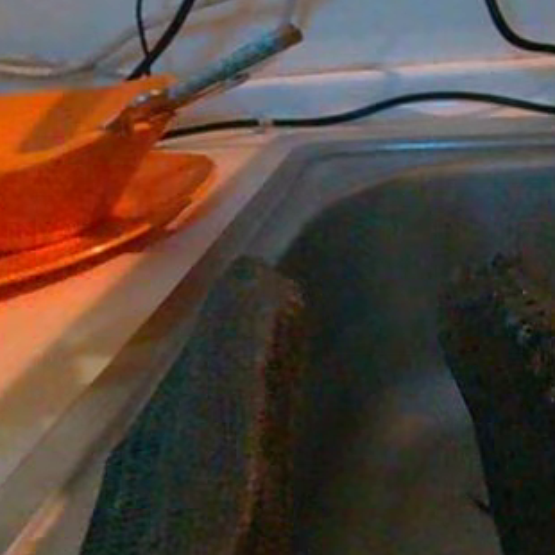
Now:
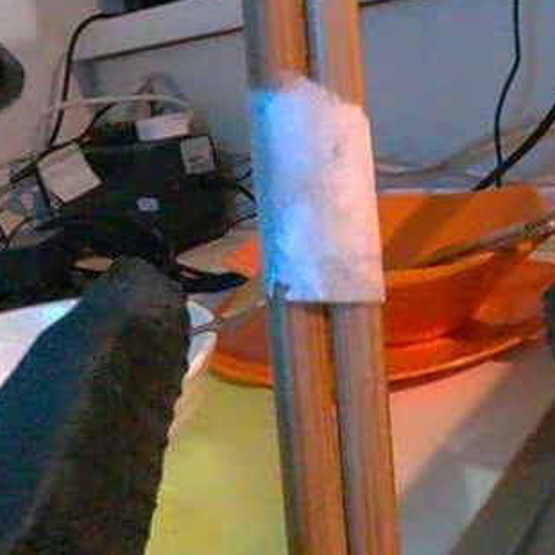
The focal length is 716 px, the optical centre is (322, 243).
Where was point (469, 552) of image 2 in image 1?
[60, 441]
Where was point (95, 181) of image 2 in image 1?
out of view
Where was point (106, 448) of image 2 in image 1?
on the gripper
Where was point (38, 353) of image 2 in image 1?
on the gripper
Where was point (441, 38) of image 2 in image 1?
out of view
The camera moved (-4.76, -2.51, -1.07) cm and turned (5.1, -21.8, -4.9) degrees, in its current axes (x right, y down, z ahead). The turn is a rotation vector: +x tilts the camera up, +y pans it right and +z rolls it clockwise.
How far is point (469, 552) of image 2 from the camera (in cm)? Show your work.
Same point in image 1: (60, 441)
Lens distortion: small
Without the rotation = (60, 441) rotated by (-5.1, 21.8, 4.9) degrees = (322, 485)
Disparity in x = 322 − 469 = -147 px
Pixels from centre = 322 − 322 = 0 px
Depth = (focal length × move right − pixels from centre × move ahead) / disparity = (716 × (-4.76) − 0 × (-1.07)) / (-147) = (-3408.16 − 0) / (-147) = -3408.16 / (-147) = 23.2 cm
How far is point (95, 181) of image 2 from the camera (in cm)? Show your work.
Same point in image 1: out of view, so can't triangulate
Depth by eye ≈ 64.1 cm
